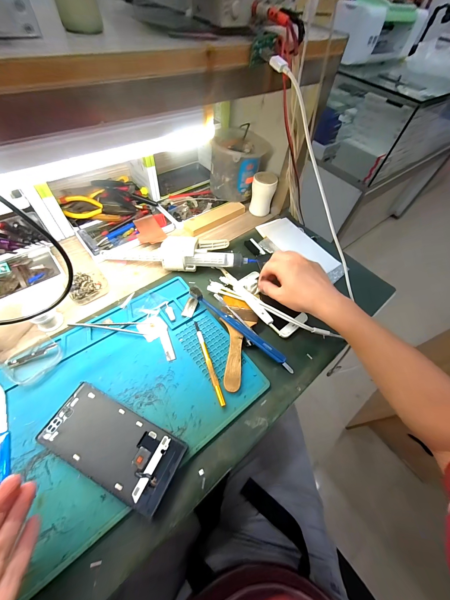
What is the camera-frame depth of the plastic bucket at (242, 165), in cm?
55.9
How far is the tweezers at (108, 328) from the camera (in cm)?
37.5
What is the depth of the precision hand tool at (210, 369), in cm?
35.5
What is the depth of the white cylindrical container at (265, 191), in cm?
55.0
